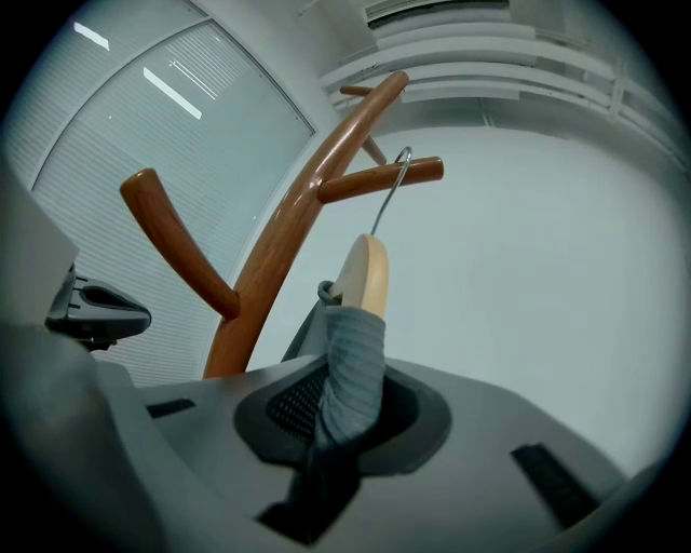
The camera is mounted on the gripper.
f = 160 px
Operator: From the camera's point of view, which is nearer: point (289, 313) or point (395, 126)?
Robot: point (289, 313)
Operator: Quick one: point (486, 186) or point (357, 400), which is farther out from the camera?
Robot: point (486, 186)
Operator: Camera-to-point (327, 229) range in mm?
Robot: 842
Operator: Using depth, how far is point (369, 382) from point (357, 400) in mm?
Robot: 11
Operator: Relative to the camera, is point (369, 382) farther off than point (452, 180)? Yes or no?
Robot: No
